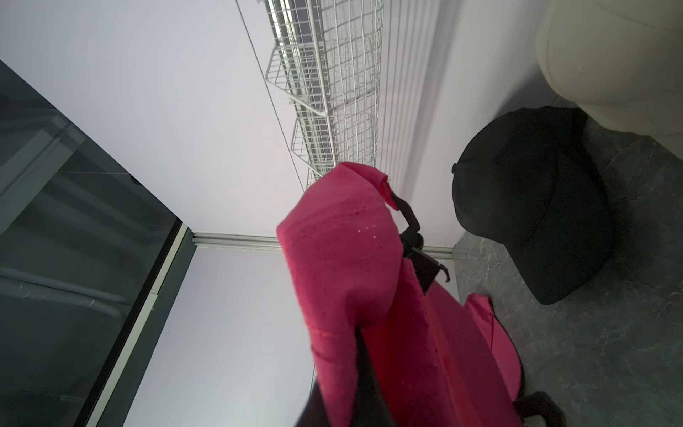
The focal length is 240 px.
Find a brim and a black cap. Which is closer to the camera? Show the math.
Brim: at (565, 252), depth ≈ 26.9 cm
Black cap: at (530, 198), depth ≈ 29.9 cm
Compare the depths: 26.9 < 29.9
Answer: brim
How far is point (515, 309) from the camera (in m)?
0.41
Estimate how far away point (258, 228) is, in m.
0.82
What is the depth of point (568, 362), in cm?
30.3
